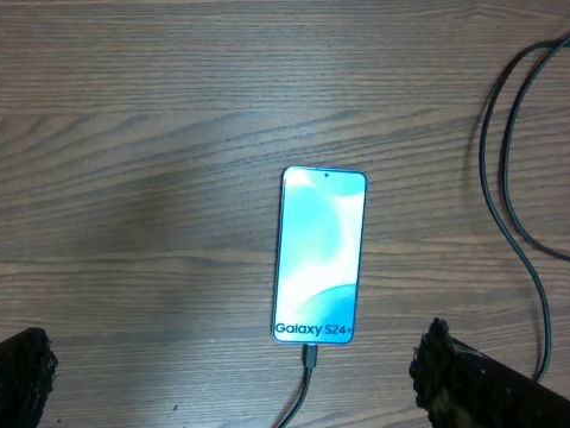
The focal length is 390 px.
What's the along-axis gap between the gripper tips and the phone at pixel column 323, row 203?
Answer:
239 millimetres
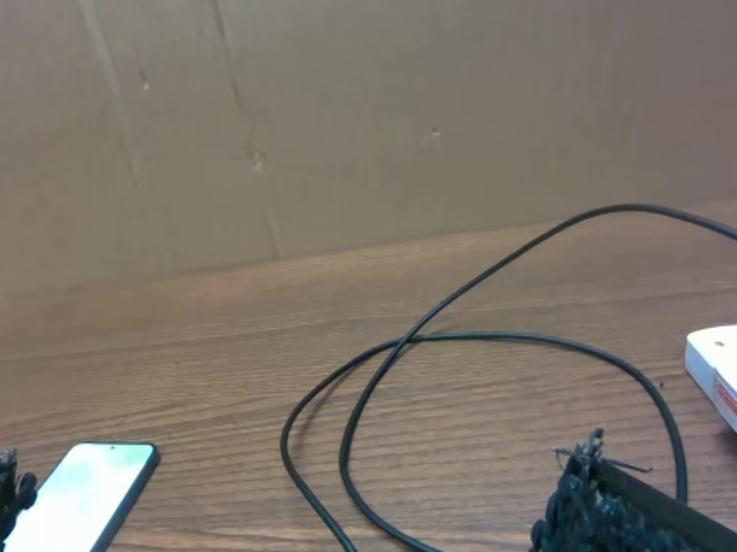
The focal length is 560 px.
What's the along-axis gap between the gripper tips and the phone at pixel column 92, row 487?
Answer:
206 millimetres
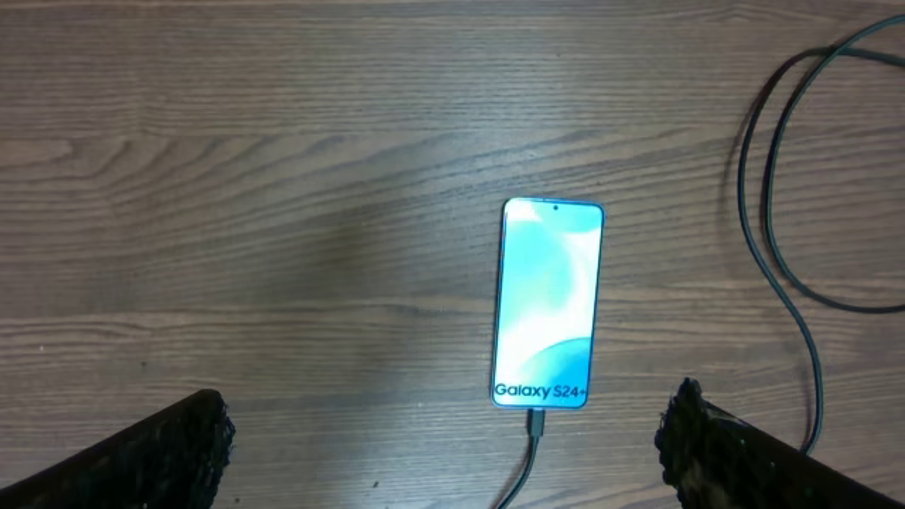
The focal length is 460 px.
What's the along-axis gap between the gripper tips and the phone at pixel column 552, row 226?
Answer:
243 millimetres
